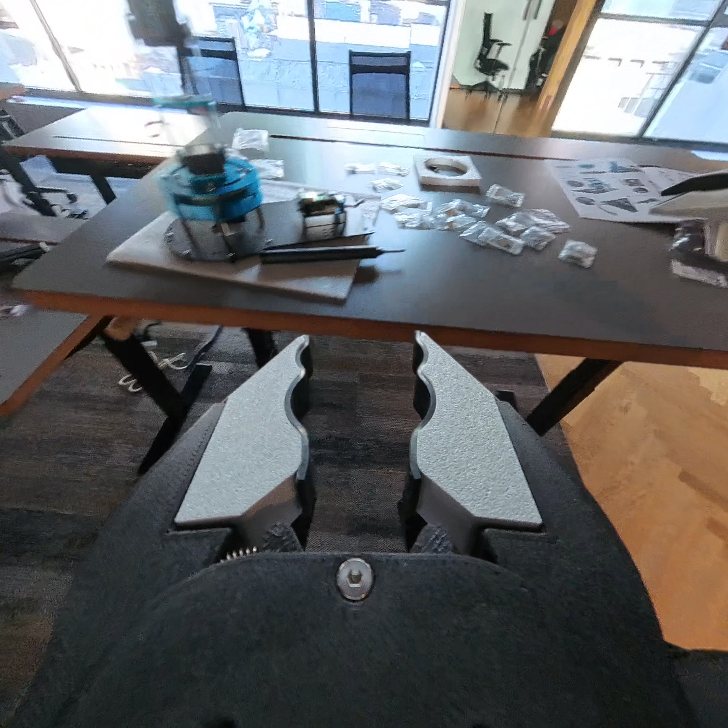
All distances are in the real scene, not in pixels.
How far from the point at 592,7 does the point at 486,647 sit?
13.075 feet

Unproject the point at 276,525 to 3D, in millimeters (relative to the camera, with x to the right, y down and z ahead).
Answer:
(-19, 36, 68)

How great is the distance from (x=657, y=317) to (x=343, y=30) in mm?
3791

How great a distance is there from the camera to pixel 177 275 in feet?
1.262

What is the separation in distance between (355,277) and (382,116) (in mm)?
2497

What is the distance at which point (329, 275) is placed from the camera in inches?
15.52

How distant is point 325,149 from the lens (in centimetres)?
68.5

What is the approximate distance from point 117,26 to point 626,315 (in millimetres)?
4655

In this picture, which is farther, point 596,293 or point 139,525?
point 596,293

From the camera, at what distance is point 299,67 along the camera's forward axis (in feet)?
9.704

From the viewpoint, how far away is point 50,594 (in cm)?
99.2

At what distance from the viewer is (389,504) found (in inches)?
47.92

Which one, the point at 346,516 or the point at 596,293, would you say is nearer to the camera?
the point at 596,293

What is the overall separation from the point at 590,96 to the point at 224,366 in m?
4.111

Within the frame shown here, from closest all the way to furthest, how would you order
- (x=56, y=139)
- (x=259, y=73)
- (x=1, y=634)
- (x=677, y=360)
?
(x=677, y=360), (x=1, y=634), (x=56, y=139), (x=259, y=73)

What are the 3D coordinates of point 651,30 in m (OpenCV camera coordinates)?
(2.437, -2.833, 2.614)

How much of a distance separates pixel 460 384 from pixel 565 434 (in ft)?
5.375

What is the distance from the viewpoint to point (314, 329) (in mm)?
370

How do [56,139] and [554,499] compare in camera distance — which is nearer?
[554,499]

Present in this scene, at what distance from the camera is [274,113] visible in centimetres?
320.5

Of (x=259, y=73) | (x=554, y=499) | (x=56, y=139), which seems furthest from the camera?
(x=259, y=73)

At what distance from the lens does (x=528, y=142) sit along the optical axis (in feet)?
2.569

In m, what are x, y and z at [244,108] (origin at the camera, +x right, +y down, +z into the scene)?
(-0.881, -1.880, 2.272)
